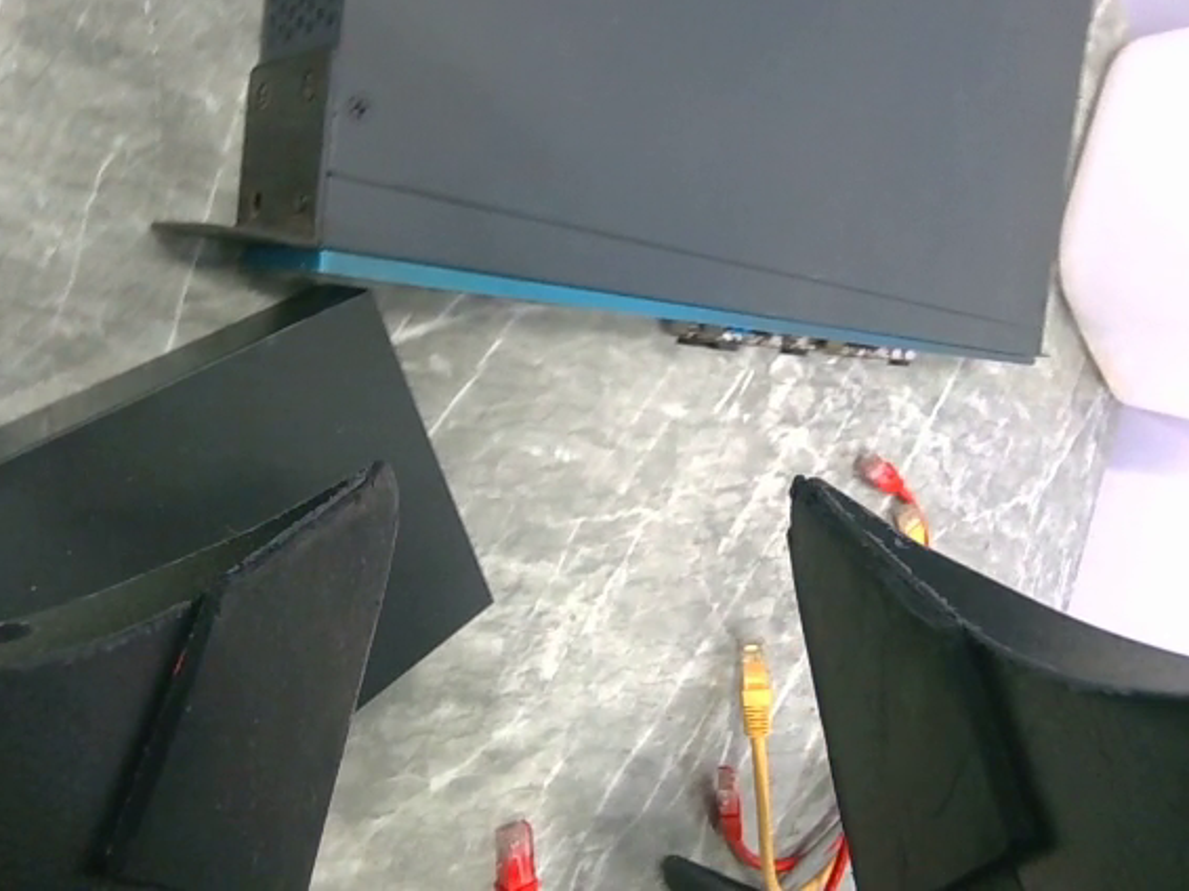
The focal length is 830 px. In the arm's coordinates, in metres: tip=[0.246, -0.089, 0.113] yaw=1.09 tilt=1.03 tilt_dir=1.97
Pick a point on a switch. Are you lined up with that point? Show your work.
Switch: pixel (687, 72)
Going straight down, the gripper lands at: (369, 426)
Gap right in the image ≈ 0.095 m
Gap up in the image ≈ 0.096 m
Image right, in the arm's axes = (cos(yaw), sin(yaw)) = (cos(1.09), sin(1.09)) = (0.462, 0.887)
Image up, in the arm's axes = (-sin(yaw), cos(yaw)) = (-0.887, 0.462)
Move = gap right * image right + gap up * image up = 0.095 * (0.462, 0.887) + 0.096 * (-0.887, 0.462) = (-0.041, 0.129) m
Goal = tip + move = (0.246, -0.089) + (-0.041, 0.129) = (0.205, 0.040) m
Distance to move = sqrt((-0.041)^2 + 0.129^2) = 0.135 m
Lined up (within 0.02 m)? 0.135 >= 0.02, so no
